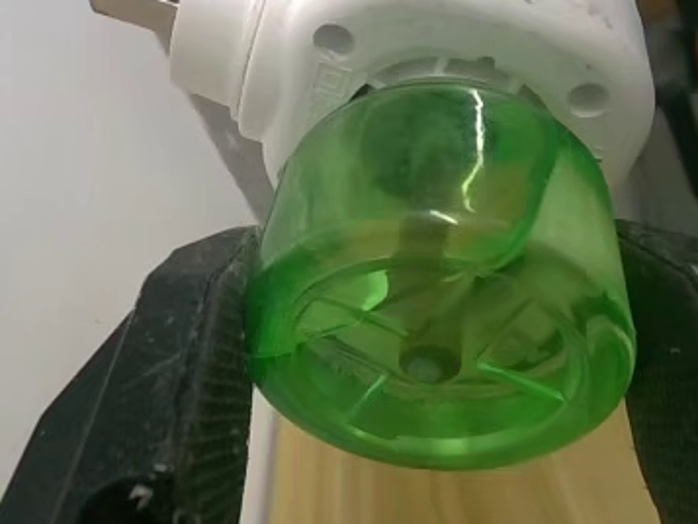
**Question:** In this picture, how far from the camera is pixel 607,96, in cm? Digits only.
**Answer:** 9.9

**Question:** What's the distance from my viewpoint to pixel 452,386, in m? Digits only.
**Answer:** 0.089

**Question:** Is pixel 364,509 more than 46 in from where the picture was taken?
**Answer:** no

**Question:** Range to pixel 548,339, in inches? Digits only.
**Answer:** 3.2

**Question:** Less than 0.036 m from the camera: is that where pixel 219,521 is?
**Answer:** no

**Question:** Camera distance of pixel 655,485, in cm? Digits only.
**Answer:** 8.3

